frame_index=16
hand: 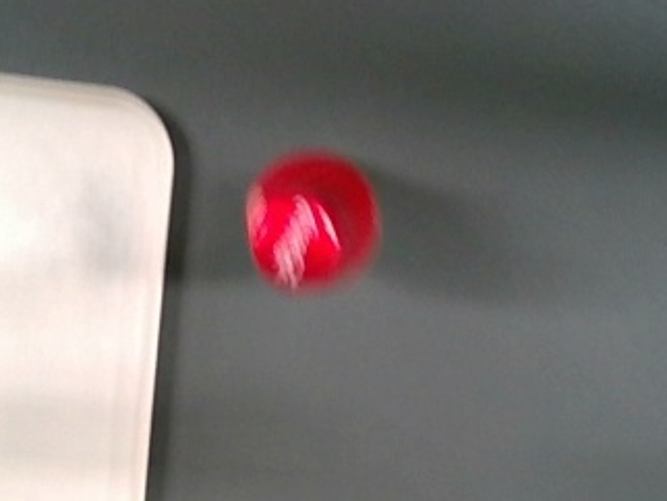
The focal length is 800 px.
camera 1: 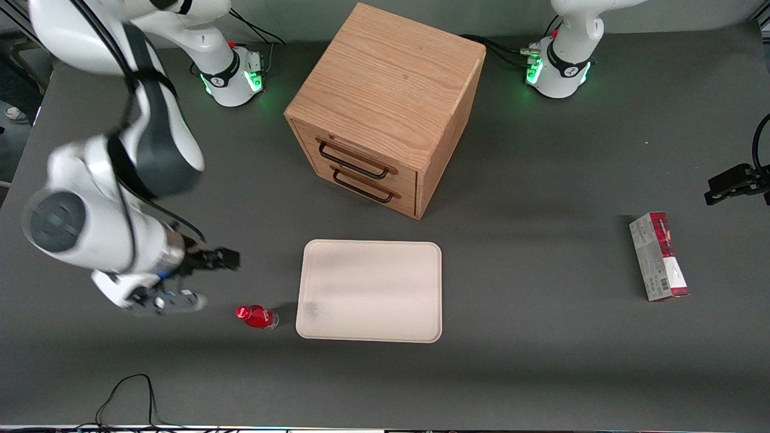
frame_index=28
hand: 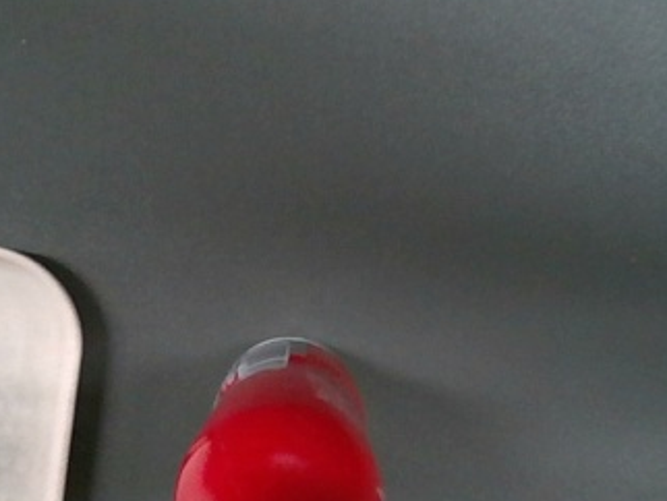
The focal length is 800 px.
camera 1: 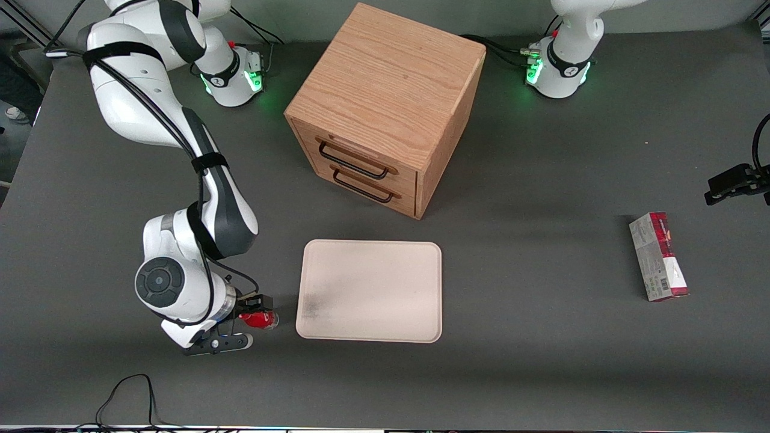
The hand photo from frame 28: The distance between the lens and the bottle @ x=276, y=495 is 7 inches.
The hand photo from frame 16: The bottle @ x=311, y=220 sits 12 inches from the camera.
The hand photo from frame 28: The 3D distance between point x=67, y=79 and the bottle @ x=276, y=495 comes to 7 inches.
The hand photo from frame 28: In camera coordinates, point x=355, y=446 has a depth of 8 inches.
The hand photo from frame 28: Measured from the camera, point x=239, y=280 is 11 inches away.
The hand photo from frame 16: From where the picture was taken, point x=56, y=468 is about 17 inches away.
